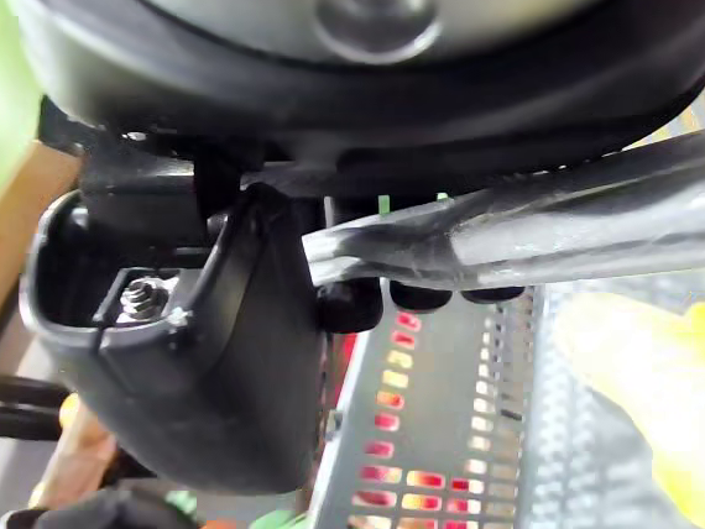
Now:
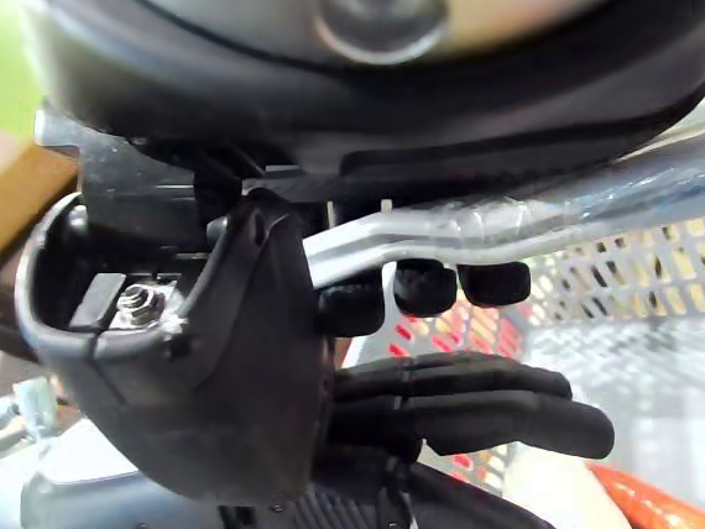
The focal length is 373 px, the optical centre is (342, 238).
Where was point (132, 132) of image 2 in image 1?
on the gripper
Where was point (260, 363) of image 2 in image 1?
on the gripper
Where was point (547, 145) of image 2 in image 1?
on the gripper
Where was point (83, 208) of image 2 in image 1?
on the gripper
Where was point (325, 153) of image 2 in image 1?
on the gripper
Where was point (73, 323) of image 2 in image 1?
on the gripper
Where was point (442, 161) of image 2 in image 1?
on the gripper
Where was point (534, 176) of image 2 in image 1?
on the gripper
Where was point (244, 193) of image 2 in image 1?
on the gripper
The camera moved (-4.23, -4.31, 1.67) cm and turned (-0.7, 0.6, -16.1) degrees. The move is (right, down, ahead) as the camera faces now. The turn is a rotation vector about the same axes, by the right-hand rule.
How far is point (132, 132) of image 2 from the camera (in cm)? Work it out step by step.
Match in image 1: it moves with the camera, so can't triangulate
Depth ≈ 6.0 cm
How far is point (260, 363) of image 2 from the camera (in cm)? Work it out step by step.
Match in image 1: it moves with the camera, so can't triangulate
Depth ≈ 7.0 cm
